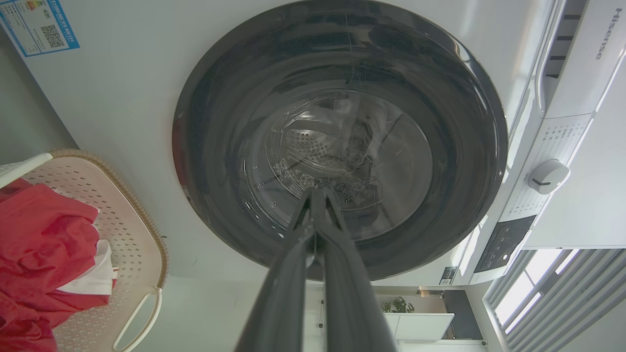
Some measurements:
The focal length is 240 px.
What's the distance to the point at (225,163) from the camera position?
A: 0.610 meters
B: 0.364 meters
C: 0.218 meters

B

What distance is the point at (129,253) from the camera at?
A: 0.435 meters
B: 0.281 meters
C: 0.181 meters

A

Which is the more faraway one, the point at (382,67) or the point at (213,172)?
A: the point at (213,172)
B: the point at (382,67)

A

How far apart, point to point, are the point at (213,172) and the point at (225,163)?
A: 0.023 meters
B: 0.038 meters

A

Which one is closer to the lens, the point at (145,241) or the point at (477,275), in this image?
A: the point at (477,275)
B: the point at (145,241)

B

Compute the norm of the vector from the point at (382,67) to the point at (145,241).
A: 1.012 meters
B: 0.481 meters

B

